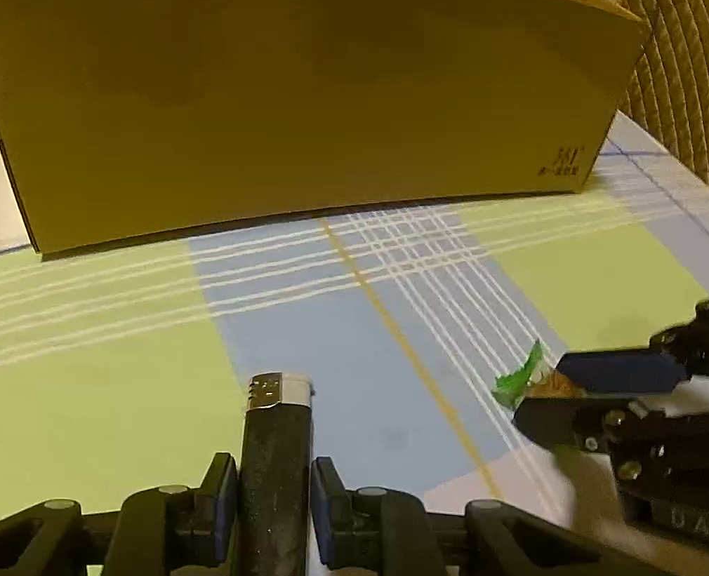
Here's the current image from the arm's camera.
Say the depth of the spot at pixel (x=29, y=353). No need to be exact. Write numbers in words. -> Eighteen centimetres.
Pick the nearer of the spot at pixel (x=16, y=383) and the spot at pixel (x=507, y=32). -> The spot at pixel (x=16, y=383).
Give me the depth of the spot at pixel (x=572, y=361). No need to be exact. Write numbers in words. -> Nineteen centimetres.
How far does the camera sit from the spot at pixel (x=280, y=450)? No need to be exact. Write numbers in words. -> Fifteen centimetres.
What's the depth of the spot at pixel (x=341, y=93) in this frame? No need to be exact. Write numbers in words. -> Twenty-one centimetres.
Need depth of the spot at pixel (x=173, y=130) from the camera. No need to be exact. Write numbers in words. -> Twenty centimetres.
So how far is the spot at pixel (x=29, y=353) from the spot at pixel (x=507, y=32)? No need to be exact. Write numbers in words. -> Twenty-five centimetres.
